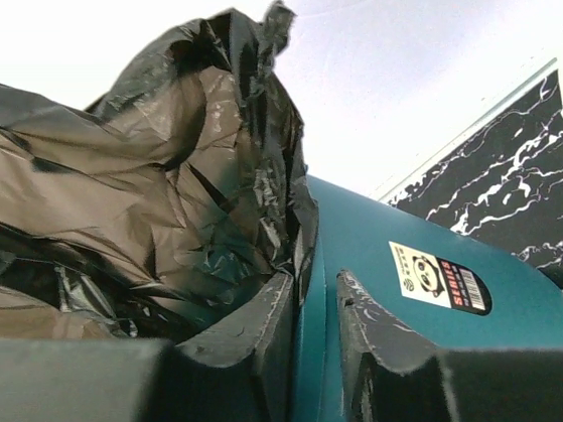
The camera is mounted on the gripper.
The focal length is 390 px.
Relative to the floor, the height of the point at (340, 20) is 17.5 cm.
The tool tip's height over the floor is 26.5 cm.
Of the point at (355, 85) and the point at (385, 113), the point at (385, 113) is lower.
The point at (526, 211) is 0.0 cm above the floor.
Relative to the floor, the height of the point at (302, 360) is 27.6 cm.
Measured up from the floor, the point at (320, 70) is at 16.2 cm.
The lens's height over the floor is 33.8 cm.
